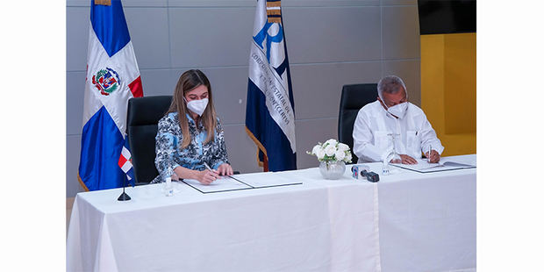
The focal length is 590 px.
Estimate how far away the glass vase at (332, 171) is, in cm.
286.5
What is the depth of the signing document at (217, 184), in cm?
276.0
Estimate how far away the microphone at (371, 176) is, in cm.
278.1
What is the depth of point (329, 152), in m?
2.873
